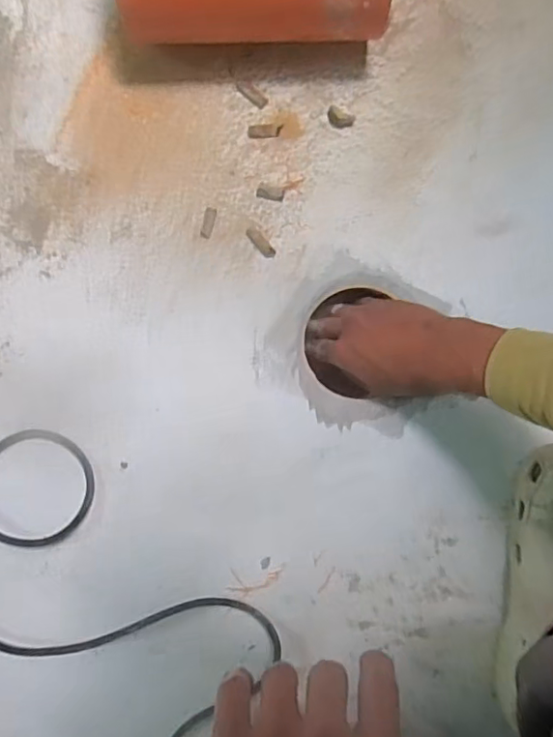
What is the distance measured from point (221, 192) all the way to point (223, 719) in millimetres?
409

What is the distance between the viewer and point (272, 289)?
0.518 m

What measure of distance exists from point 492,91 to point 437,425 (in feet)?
1.009

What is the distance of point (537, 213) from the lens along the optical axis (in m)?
0.525

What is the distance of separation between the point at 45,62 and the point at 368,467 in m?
0.468

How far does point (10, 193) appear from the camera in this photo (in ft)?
1.690

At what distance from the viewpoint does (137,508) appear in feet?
1.694

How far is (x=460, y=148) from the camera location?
52.1cm

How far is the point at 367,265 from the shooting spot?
519mm

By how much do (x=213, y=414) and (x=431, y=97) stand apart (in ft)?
1.150

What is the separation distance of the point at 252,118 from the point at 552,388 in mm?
345

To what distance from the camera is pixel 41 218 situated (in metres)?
0.516

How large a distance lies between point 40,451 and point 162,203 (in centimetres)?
24.6

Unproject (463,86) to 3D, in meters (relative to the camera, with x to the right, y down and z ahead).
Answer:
(0.170, -0.256, 0.522)

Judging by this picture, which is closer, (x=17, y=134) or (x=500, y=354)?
(x=500, y=354)

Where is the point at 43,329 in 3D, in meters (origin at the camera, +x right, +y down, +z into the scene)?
(-0.210, -0.035, 0.515)

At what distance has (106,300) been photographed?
51.5 centimetres

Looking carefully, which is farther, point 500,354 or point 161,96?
point 161,96

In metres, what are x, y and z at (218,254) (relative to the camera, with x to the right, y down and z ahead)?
(-0.053, -0.102, 0.515)

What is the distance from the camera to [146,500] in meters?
0.516

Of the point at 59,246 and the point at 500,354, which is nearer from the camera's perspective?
the point at 500,354
